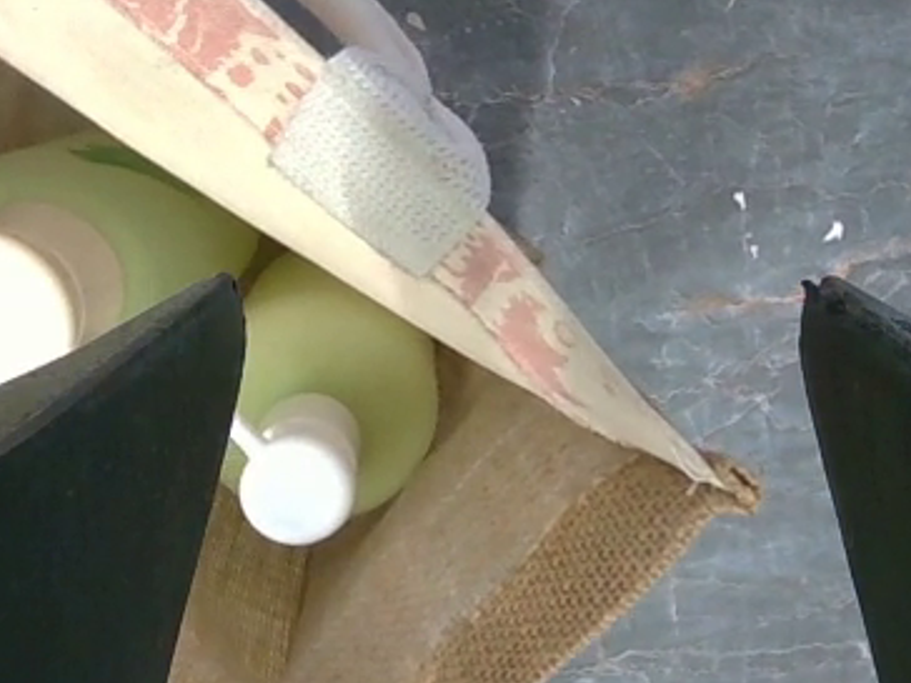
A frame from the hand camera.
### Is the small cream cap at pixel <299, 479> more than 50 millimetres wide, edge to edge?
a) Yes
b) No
b

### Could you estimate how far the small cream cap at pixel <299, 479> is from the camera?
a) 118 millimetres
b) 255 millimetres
b

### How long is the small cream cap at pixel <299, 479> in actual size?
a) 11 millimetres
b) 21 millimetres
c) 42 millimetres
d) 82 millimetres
c

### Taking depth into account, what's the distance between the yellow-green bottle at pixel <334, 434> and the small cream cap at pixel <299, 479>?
18 millimetres

